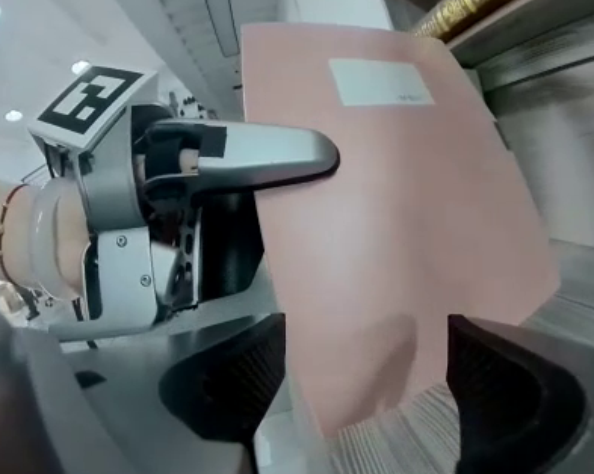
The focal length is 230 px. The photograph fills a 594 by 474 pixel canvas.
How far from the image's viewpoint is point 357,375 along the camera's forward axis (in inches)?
4.31

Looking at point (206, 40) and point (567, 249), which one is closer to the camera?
point (567, 249)

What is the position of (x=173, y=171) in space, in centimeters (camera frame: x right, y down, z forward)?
(-6.2, -3.0, 10.9)

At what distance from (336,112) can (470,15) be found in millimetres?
220

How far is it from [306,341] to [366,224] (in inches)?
2.75

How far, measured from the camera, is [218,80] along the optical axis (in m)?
3.189

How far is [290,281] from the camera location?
11.8cm

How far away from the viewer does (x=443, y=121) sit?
140 millimetres

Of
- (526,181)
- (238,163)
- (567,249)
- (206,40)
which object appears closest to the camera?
(238,163)

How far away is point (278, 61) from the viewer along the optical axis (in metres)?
0.145

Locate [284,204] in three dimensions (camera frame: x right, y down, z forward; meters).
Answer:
(-0.007, -0.017, 0.125)

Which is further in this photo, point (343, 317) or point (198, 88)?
point (198, 88)

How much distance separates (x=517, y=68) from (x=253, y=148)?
40.2 cm

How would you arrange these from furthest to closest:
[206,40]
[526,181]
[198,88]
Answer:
[198,88], [206,40], [526,181]

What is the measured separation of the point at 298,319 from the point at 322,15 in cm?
133.6

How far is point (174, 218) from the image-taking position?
0.445 ft

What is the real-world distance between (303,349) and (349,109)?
0.488 ft

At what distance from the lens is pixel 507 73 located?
20.0cm

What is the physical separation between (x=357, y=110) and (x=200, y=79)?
389.2 centimetres

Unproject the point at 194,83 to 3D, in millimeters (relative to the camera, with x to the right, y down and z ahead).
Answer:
(-1625, -2142, 2934)

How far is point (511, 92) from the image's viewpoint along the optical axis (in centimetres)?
21.5

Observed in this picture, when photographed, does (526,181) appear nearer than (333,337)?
No

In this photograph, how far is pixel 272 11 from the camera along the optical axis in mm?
1845
